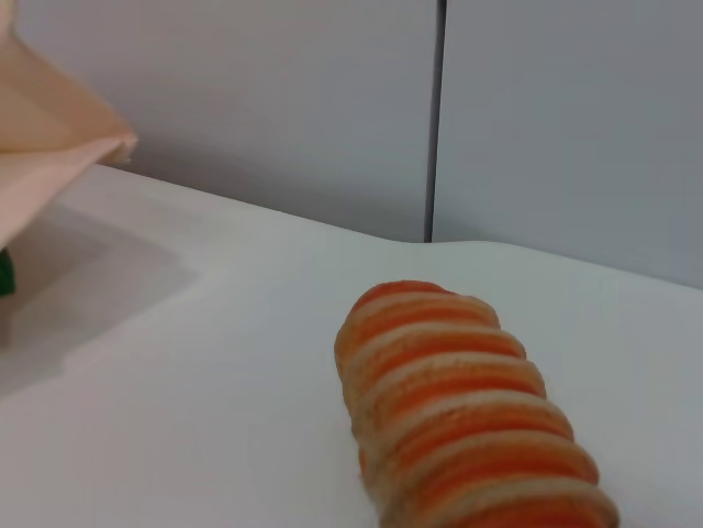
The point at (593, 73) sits 28.6 centimeters from the camera.
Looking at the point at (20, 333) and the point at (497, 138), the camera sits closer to the point at (20, 333).
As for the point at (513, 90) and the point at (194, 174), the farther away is the point at (194, 174).
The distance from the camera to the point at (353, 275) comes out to 30.4 centimeters.
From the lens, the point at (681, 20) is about 25.8 centimeters away.
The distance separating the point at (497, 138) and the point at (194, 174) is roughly 20.6 centimeters.
